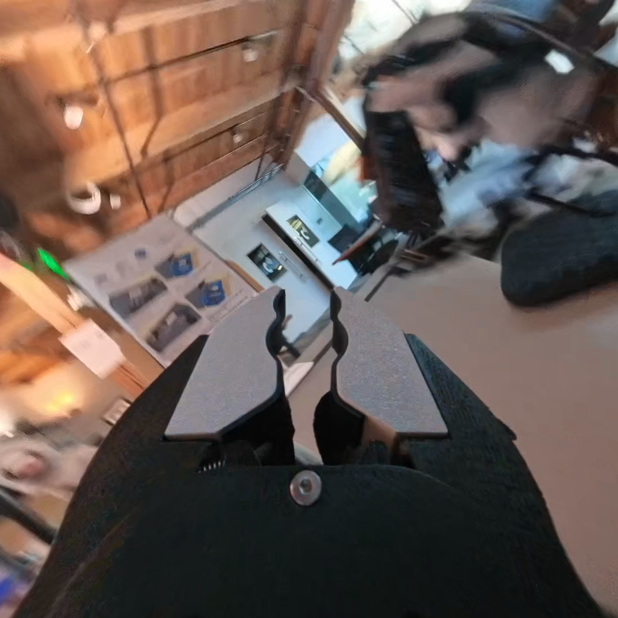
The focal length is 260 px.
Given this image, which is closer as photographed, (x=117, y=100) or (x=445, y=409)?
(x=445, y=409)

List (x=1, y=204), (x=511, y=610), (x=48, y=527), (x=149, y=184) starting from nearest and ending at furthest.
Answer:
1. (x=511, y=610)
2. (x=48, y=527)
3. (x=1, y=204)
4. (x=149, y=184)

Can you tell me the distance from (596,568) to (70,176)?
3.875 meters

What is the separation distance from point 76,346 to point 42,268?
4.385 feet

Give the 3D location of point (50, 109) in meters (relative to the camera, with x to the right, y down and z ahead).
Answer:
(-2.269, -1.750, 2.272)

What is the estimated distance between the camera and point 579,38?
184 millimetres

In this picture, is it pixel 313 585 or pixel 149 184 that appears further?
pixel 149 184

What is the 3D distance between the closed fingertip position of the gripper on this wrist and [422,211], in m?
0.115

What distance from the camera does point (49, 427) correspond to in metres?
4.396

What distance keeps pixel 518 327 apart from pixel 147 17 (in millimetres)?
3248

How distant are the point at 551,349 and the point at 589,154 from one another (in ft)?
0.665

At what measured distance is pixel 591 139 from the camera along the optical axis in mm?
216

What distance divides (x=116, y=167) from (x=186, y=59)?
140.4 centimetres

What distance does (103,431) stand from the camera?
11.331ft

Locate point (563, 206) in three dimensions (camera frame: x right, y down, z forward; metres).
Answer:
(0.307, -0.124, 0.313)

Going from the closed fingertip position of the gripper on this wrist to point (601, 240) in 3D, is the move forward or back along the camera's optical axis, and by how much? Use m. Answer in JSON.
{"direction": "forward", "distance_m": 0.084}

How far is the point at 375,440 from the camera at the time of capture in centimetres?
6.5

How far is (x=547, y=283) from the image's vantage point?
0.792ft

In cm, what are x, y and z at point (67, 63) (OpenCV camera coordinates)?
(-197.3, -200.5, 211.5)

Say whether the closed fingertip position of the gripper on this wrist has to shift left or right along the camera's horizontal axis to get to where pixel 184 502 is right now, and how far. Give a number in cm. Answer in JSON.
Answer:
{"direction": "left", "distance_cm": 2.2}

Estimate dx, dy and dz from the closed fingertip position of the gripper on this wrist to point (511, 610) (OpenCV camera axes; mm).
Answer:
(29, 52, -107)

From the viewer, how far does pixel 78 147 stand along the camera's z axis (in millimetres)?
2702

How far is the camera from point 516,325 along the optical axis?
0.837 ft

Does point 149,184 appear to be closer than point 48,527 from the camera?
No

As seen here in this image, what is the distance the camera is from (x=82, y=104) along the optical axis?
2425 millimetres

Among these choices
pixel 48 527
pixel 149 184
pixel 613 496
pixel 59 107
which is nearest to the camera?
pixel 613 496

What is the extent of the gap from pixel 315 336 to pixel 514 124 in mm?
4258
